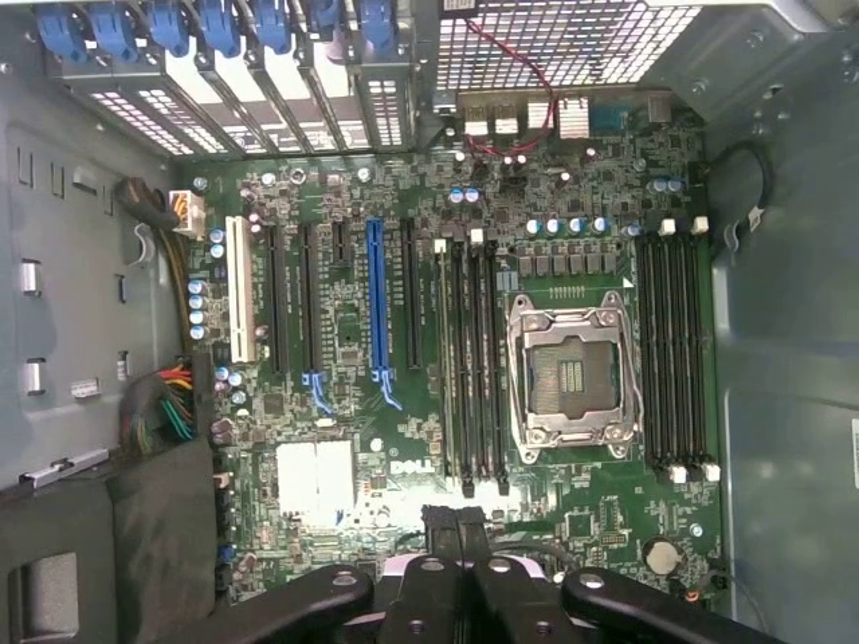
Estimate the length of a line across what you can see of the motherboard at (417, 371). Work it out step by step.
True size ≈ 30.1 cm
Edge pixels: (217, 384), (711, 353)
Apparent size = √((711 - 217)² + (384 - 353)²) = 495 px
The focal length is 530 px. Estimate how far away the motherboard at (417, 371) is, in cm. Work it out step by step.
Distance = focal length × true size / apparent size = 530 × 30.1 / 495 = 32.2 cm
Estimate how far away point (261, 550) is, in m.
0.322
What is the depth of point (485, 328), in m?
0.323
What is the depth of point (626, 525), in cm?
32.5
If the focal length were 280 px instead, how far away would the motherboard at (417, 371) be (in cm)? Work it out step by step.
Distance = focal length × true size / apparent size = 280 × 30.1 / 495 = 17.0 cm
